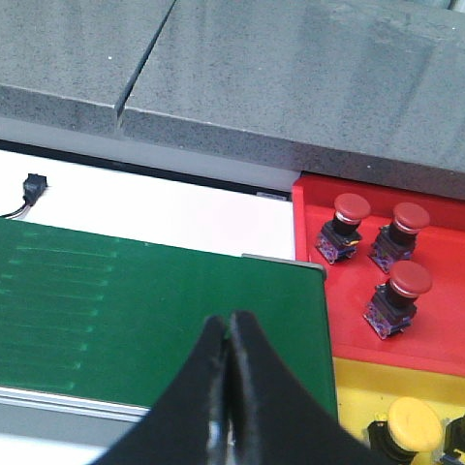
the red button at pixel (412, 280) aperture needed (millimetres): 36
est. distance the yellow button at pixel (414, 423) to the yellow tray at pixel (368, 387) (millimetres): 94
